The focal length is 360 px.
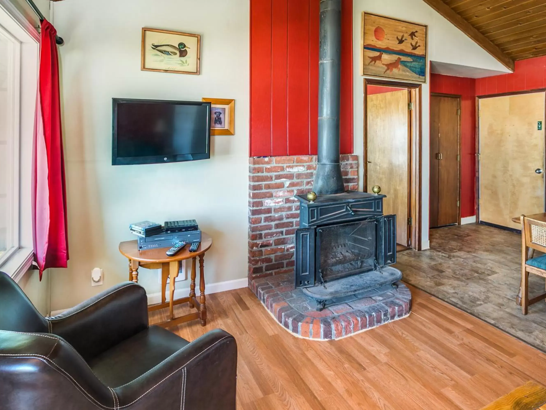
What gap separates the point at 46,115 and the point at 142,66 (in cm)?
81

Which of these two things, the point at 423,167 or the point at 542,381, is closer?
the point at 542,381

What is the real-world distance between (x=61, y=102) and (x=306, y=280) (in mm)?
2083

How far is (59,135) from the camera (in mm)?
2177

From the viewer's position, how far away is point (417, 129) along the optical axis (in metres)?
4.00

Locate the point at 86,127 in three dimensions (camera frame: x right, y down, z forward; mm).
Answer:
(-1299, -543, 2512)

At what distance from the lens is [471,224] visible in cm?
551

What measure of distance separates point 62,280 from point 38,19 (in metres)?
1.70

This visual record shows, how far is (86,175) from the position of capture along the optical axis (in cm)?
255

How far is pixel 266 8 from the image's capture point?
2.96 m

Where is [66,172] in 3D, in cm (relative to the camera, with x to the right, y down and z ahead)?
(-143, -22, 249)

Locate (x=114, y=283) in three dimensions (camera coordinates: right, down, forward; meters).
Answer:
(-1.20, 0.59, 2.73)

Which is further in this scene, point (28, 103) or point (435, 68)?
point (435, 68)

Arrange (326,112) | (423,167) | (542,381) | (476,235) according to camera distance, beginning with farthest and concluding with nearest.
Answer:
(476,235) → (423,167) → (326,112) → (542,381)

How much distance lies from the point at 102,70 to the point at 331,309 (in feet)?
7.61

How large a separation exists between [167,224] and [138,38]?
1361mm

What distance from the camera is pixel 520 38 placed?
167 inches

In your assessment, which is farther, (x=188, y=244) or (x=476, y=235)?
(x=476, y=235)

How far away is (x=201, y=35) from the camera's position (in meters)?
2.79

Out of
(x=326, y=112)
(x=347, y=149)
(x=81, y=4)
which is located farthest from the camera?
(x=347, y=149)

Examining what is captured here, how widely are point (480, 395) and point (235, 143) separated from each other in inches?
91.7

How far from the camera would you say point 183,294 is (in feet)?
9.58

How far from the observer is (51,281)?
100 inches
